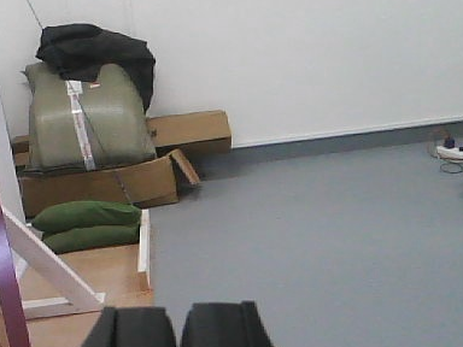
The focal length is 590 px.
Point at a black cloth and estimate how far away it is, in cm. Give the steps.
Position in the image: (75, 48)
Edge pixels: (41, 36), (152, 79)
Size in pixels = sqrt((152 - 41)**2 + (79 - 36)**2) = 119 px
Physical size ~ 62.7 cm
Distance from the camera = focal length * physical size / size in pixels = 590 * 62.7 / 119 = 310.9 cm
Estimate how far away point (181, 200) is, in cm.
315.0
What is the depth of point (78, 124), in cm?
295.8
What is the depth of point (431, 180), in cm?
299.8
